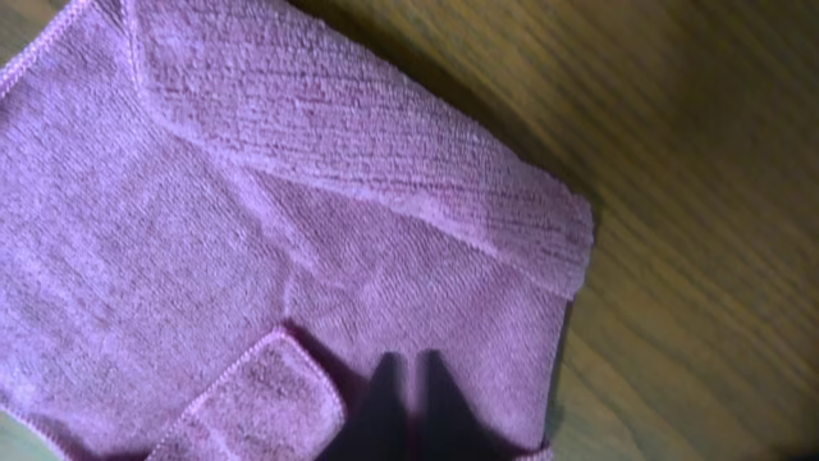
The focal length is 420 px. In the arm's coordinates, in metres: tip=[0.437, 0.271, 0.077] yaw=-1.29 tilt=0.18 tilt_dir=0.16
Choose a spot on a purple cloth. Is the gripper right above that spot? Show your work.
Purple cloth: at (251, 192)
Where the gripper would land: (402, 266)
Gap right in the picture ~ -0.060 m
Gap up in the picture ~ 0.029 m
Picture right, in the arm's axes = (cos(yaw), sin(yaw)) = (cos(-1.29), sin(-1.29)) = (0.277, -0.961)
Picture up, in the arm's axes = (-sin(yaw), cos(yaw)) = (0.961, 0.277)
Move = gap right * picture right + gap up * picture up = -0.060 * (0.277, -0.961) + 0.029 * (0.961, 0.277) = (0.011, 0.066) m
Target = tip + move = (0.437, 0.271) + (0.011, 0.066) = (0.448, 0.337) m
Length of the move = sqrt(0.011**2 + 0.066**2) = 0.067 m
Lined up (within 0.02 m)? 0.067 >= 0.02, so no
